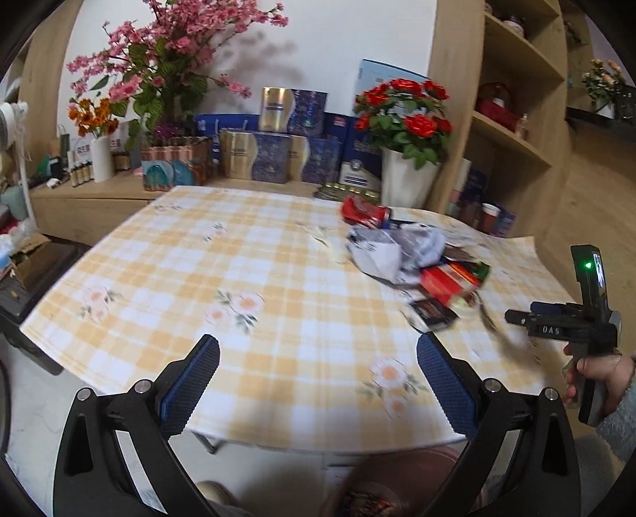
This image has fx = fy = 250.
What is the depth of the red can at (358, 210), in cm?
51.0
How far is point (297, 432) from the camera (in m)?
0.161
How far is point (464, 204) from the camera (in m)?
0.724
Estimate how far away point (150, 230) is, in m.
0.368
